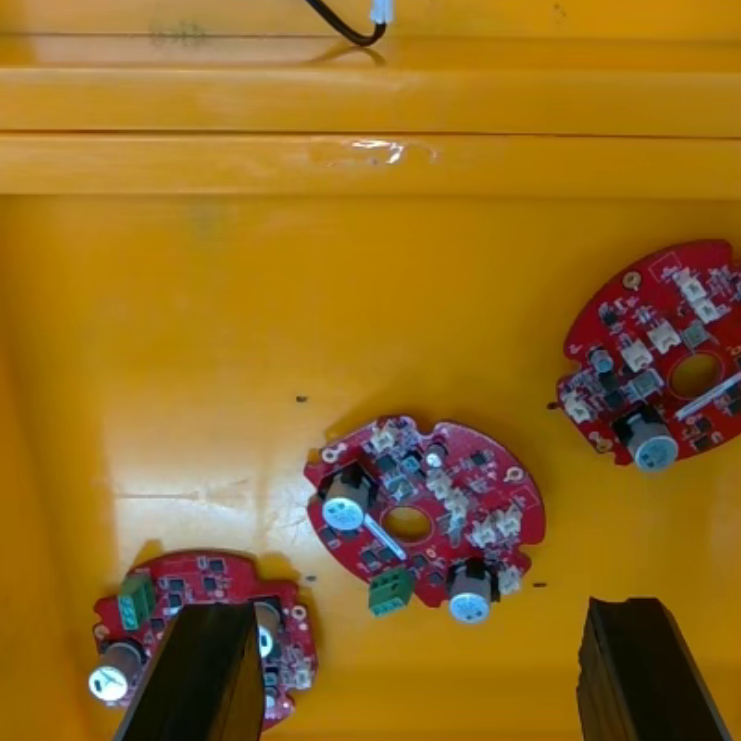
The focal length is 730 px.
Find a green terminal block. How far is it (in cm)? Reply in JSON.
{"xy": [388, 591], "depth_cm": 28.8}
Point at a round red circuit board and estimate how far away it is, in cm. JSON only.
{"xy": [471, 493], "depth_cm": 27.2}
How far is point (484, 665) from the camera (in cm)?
32.0
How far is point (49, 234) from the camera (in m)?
0.249
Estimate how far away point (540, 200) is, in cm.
24.6
